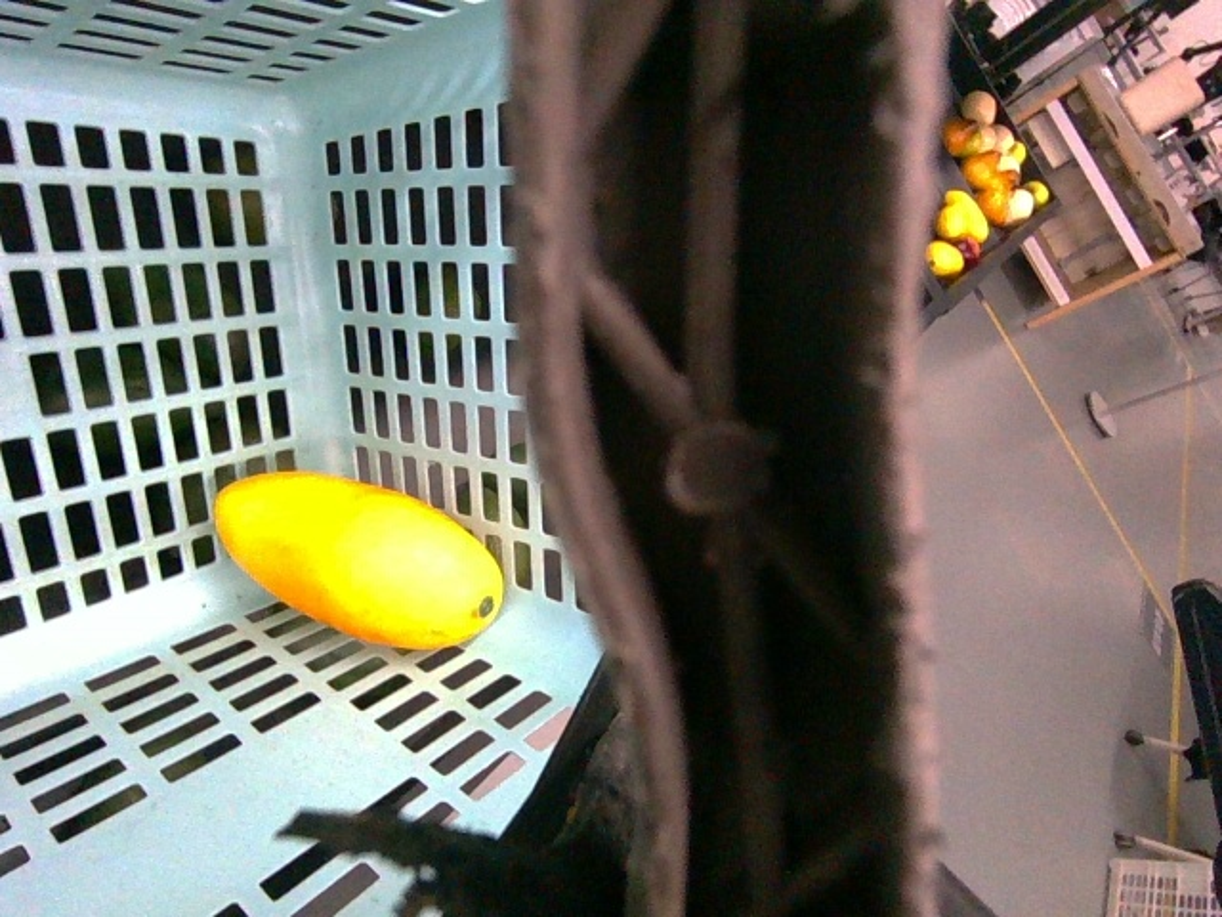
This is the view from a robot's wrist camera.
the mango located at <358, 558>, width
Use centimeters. 5.6
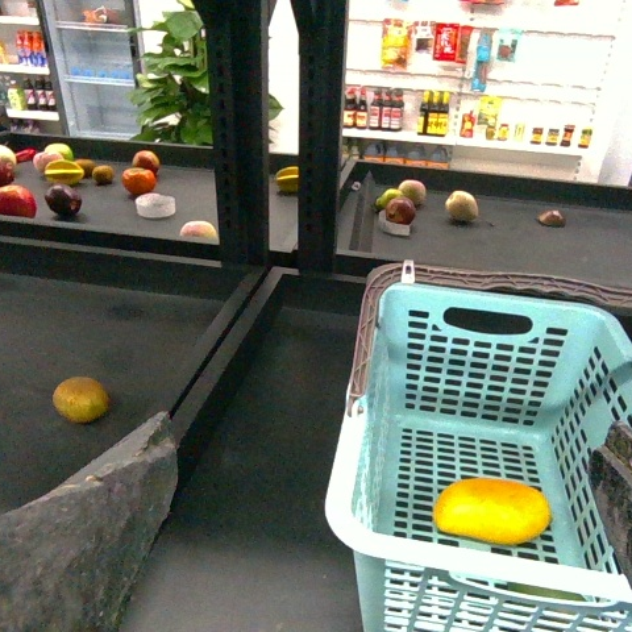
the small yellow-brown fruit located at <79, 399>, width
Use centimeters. 7.2
